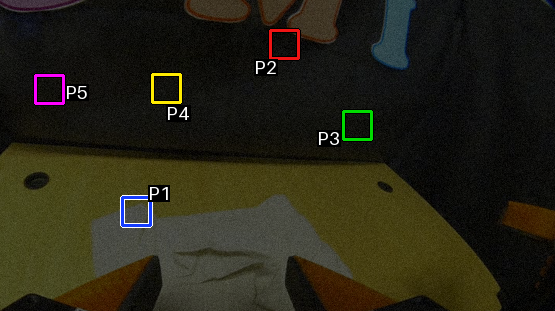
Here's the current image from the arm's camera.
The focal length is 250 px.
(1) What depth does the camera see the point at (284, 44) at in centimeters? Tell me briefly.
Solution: About 41.2cm from the camera.
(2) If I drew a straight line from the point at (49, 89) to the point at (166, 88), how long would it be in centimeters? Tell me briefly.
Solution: About 22.0cm apart.
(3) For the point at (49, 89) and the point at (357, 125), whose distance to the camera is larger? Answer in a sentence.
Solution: The point at (357, 125) lies farther out.
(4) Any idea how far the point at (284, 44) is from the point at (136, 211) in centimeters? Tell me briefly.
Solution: Estimated: 40.6cm.
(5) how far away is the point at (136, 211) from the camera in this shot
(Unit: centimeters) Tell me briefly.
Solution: Roughly 31.5cm.
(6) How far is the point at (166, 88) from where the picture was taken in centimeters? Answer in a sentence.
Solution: The camera is 38.0cm from the point at (166, 88).
